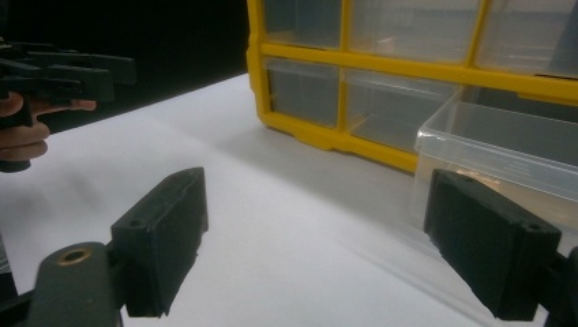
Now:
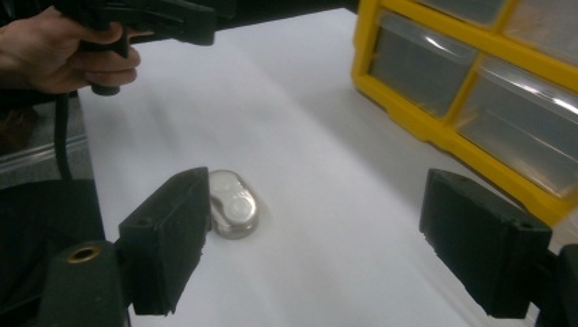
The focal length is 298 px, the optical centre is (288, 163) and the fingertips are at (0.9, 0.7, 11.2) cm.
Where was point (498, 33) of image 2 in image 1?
[345, 50]
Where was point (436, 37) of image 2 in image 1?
[308, 65]
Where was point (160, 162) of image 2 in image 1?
[84, 225]
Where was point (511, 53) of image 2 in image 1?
[360, 61]
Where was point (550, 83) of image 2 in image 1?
[392, 75]
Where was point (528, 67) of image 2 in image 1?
[374, 68]
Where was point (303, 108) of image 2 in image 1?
[221, 151]
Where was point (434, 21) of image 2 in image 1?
[302, 54]
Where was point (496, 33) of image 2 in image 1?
[344, 51]
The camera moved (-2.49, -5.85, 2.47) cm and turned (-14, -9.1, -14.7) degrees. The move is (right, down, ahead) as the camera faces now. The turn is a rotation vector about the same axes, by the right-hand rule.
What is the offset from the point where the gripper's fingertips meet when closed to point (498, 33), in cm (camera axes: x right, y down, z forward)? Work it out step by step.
In image 1: (345, 50)
Lens distortion: small
With the camera's turn undone = (345, 50) rotated by (14, 9.1, 14.7) degrees = (451, -23)
Parallax in y = -23 - 33 = -56 px
Pixels from centre = -23 - 163 = -186 px
Depth = (focal length · move down - pixels from centre · move ahead) / parallax = (298 · (-5.85) - (-186) · 2.47) / (-56) = (-1743.3 - (-459.42)) / (-56) = -1283.88 / (-56) = 22.9 cm
Right of the camera ≈ 16.3 cm
Down from the camera ≈ -10.1 cm
From the fingertips = (right, down, depth) - fingertips = (16.3, -10.1, 22.9) - (0.9, 0.7, 11.2) = (15.4, -10.8, 11.7) cm
Between the fingers? no
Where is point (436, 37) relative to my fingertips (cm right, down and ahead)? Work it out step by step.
In image 1: (308, 65)
Lens distortion: small
With the camera's turn undone = (308, 65) rotated by (14, 9.1, 14.7) degrees = (400, -12)
Parallax in y = -12 - 37 = -49 px
Pixels from centre = -12 - 163 = -175 px
Depth = (focal length · move down - pixels from centre · move ahead) / parallax = (298 · (-5.85) - (-175) · 2.47) / (-49) = (-1743.3 - (-432.25)) / (-49) = -1311.05 / (-49) = 26.8 cm
Right of the camera ≈ 13.6 cm
Down from the camera ≈ -11.4 cm
From the fingertips = (right, down, depth) - fingertips = (13.6, -11.4, 26.8) - (0.9, 0.7, 11.2) = (12.7, -12.1, 15.6) cm
Between the fingers? no
